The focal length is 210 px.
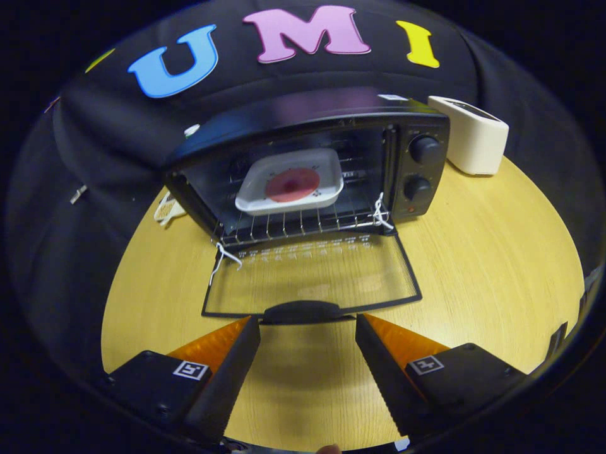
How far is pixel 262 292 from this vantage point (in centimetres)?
27.2

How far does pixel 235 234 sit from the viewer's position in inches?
11.58

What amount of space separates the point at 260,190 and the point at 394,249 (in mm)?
218

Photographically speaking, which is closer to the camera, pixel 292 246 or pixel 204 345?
pixel 204 345

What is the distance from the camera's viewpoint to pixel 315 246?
0.31 m

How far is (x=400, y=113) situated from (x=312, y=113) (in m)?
0.09

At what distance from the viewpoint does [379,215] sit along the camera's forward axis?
246 millimetres

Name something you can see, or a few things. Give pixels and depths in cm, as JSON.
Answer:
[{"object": "door handle", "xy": [302, 311], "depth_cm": 24.0}]

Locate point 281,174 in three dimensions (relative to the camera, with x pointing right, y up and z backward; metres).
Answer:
(-0.034, 0.097, -0.320)

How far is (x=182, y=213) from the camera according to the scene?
1.503ft

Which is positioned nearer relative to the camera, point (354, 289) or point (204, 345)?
point (204, 345)

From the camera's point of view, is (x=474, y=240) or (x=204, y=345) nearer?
(x=204, y=345)

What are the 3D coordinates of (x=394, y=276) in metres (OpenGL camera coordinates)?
(0.120, -0.074, -0.245)

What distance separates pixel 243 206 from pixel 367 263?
0.19 meters

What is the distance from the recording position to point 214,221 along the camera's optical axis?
11.00 inches

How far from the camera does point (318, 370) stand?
7.07 inches

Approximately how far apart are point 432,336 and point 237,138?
326 mm

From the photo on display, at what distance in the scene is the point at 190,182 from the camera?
0.755 feet
